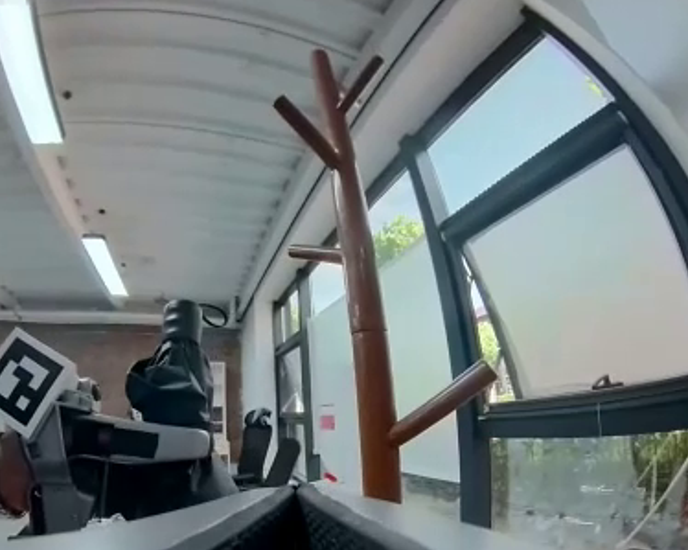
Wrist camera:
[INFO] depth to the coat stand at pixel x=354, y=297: 0.25 meters
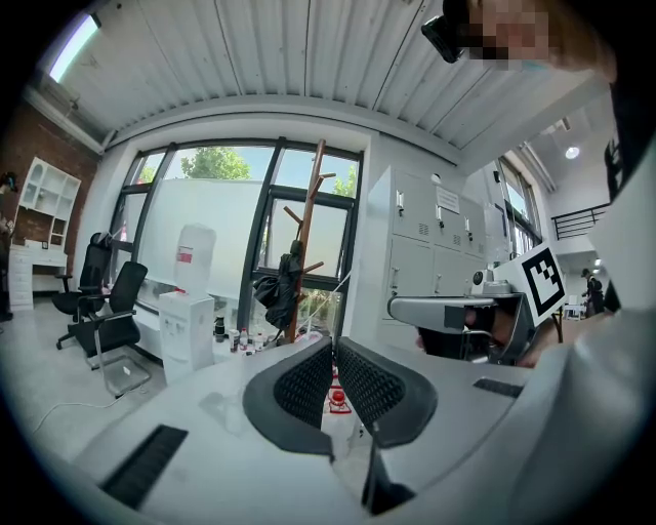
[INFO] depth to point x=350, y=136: 1.35 meters
